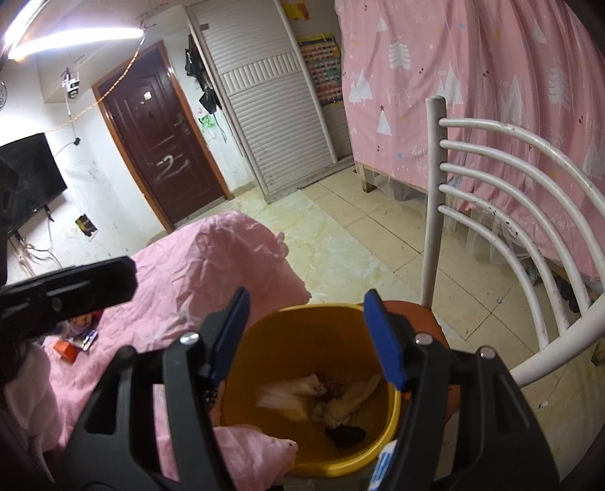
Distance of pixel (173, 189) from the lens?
Roughly 2241 millimeters

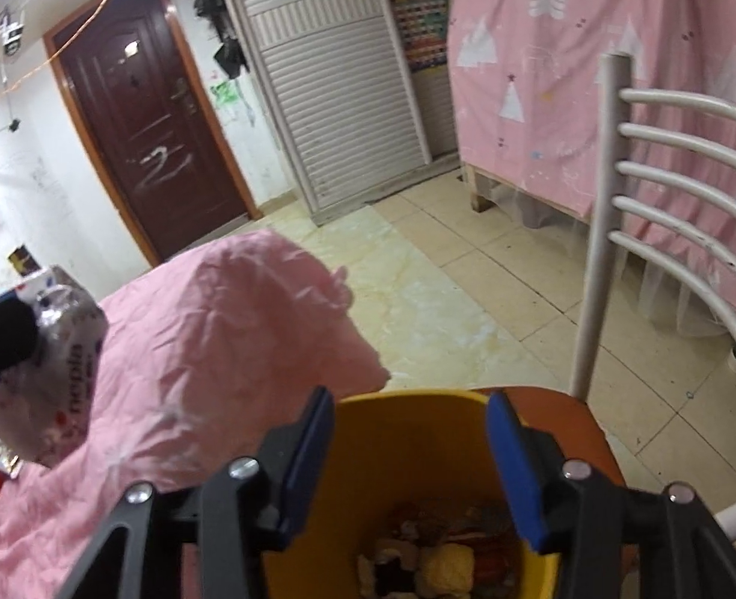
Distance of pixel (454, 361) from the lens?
Roughly 1086 millimeters

